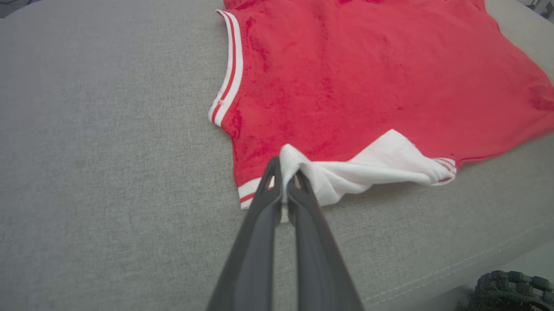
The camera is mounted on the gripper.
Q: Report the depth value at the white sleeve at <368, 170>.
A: About 14.5 centimetres
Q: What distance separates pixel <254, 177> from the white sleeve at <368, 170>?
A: About 8.1 centimetres
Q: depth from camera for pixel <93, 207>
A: About 14.4 centimetres
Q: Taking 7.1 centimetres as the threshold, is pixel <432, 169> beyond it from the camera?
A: Yep
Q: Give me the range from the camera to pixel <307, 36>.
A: About 22.8 centimetres
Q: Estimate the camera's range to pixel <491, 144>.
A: About 19.2 centimetres
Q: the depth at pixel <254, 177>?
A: About 16.0 centimetres
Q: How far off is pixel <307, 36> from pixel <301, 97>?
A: About 8.5 centimetres
